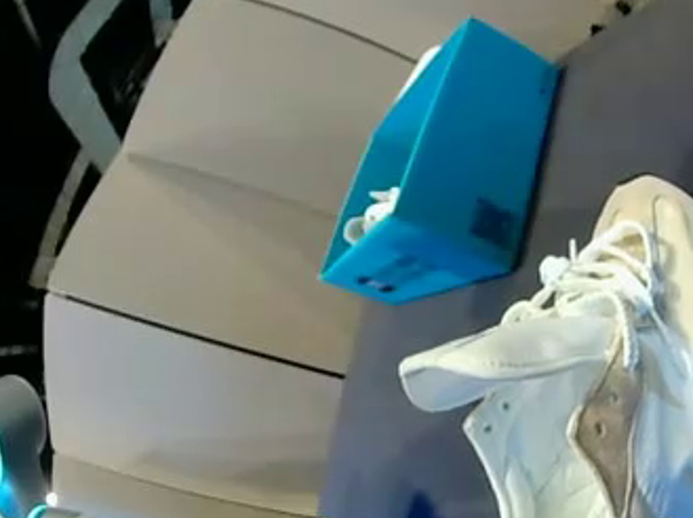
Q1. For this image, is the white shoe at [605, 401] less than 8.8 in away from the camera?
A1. Yes.

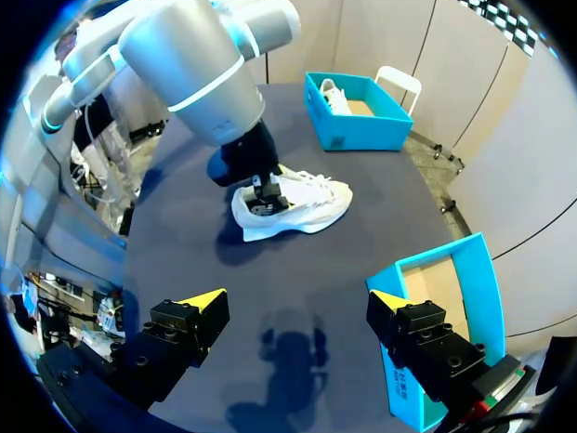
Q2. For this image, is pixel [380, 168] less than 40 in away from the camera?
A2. Yes.

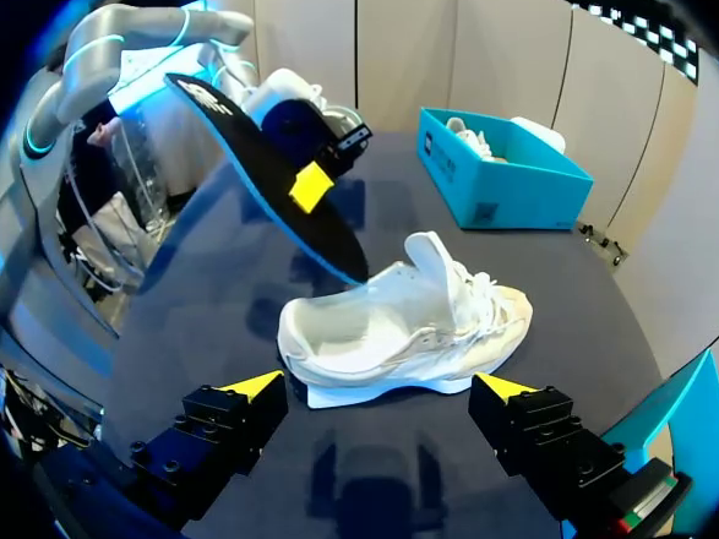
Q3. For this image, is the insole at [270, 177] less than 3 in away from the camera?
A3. No.

